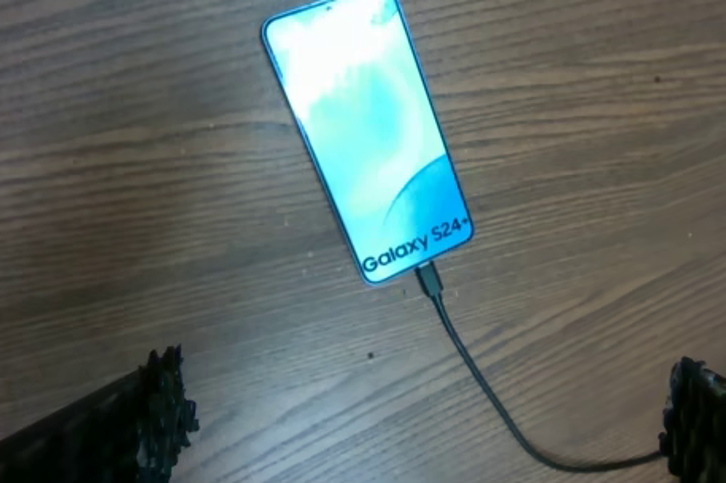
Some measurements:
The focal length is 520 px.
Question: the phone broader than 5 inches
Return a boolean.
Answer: false

